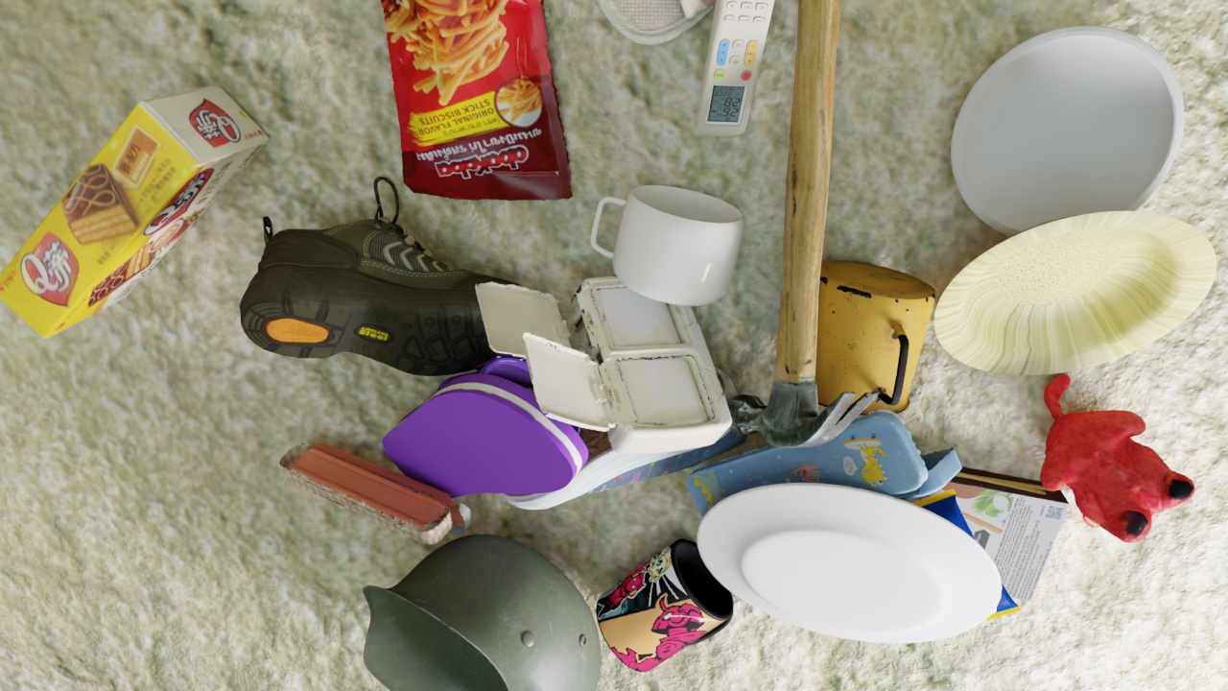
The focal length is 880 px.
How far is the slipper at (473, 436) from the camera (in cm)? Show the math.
Edge pixels: (382, 446), (586, 446)
Physical size across the line of sight: about 17.1 cm
Size in pixels = 586 - 382 = 204 px
Distance from the camera = focal length * physical size / size in pixels = 880 * 17.1 / 204 = 73.8 cm
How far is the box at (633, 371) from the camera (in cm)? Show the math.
Edge pixels: (477, 287), (728, 429)
Physical size across the line of sight: about 21.5 cm
Size in pixels = sqrt((728 - 477)^2 + (429 - 287)^2) = 288 px
Distance from the camera = focal length * physical size / size in pixels = 880 * 21.5 / 288 = 65.7 cm
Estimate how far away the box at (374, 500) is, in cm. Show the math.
Edge pixels: (287, 452), (462, 530)
Physical size across the line of sight: about 17.4 cm
Size in pixels = sqrt((462 - 287)^2 + (530 - 452)^2) = 192 px
Distance from the camera = focal length * physical size / size in pixels = 880 * 17.4 / 192 = 79.7 cm
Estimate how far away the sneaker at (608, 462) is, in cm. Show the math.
Edge pixels: (509, 501), (736, 395)
Physical size across the line of sight: about 21.9 cm
Size in pixels = sqrt((736 - 509)^2 + (501 - 395)^2) = 251 px
Distance from the camera = focal length * physical size / size in pixels = 880 * 21.9 / 251 = 76.8 cm
